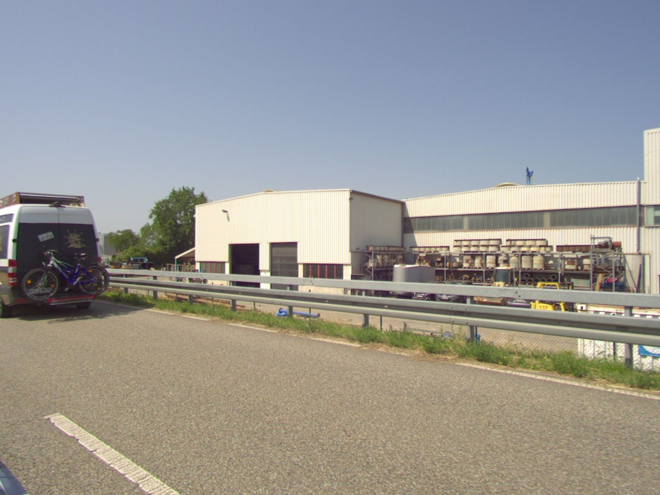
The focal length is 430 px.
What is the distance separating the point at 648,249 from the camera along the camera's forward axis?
30.2 m

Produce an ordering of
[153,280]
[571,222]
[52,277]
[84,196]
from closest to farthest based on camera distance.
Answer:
[52,277] < [84,196] < [153,280] < [571,222]

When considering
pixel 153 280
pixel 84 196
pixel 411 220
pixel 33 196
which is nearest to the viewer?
pixel 33 196

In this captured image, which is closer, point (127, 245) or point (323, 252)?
point (127, 245)

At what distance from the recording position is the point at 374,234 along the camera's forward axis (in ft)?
124

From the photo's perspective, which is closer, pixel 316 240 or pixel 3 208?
pixel 3 208

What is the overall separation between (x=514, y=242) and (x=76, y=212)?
32.2 m

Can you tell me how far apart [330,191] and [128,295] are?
27116 millimetres

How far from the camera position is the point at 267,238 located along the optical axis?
40144 millimetres

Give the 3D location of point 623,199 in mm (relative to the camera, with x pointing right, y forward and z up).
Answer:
(21067, 31088, 3323)

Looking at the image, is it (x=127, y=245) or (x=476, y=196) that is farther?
(x=476, y=196)

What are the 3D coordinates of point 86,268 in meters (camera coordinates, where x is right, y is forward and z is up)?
(-4.78, 8.49, -0.39)

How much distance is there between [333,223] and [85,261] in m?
27.8

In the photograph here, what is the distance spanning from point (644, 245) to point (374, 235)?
19.6m

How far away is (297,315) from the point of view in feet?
65.5

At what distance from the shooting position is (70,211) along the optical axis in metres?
8.78

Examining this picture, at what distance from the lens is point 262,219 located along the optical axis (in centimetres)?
4057

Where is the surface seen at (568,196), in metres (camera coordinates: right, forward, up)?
(18.30, 33.22, 3.80)

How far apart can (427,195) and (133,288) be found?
112 ft

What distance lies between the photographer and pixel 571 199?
33108 mm

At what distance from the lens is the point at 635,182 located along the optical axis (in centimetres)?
3073

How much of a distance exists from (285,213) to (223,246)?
9022mm

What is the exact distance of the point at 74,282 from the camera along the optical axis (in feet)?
27.6
